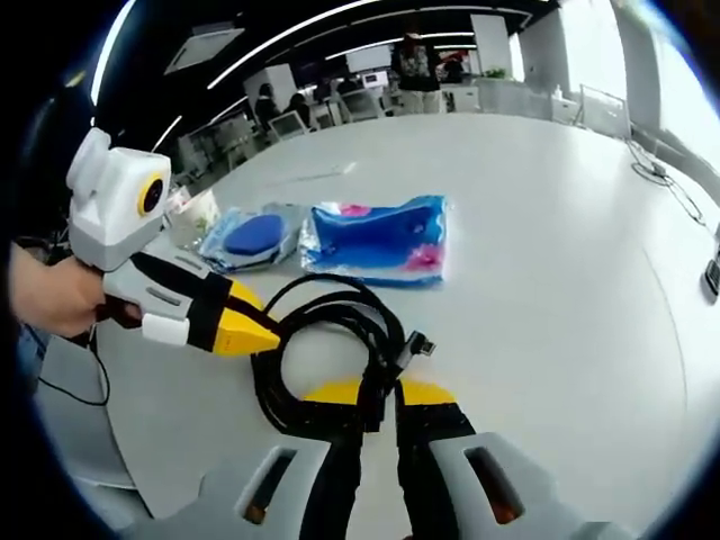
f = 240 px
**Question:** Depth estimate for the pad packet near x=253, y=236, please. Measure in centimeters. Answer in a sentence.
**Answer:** From the lens, the pad packet near x=253, y=236 is about 27.9 cm away.

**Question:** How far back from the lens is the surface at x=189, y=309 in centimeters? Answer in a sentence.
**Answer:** The surface at x=189, y=309 is at a depth of 10.8 cm.

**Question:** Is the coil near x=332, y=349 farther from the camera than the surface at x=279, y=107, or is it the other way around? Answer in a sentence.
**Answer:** Of the two, the coil near x=332, y=349 and the surface at x=279, y=107, the farther is the surface at x=279, y=107.

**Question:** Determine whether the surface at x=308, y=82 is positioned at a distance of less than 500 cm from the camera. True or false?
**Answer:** true

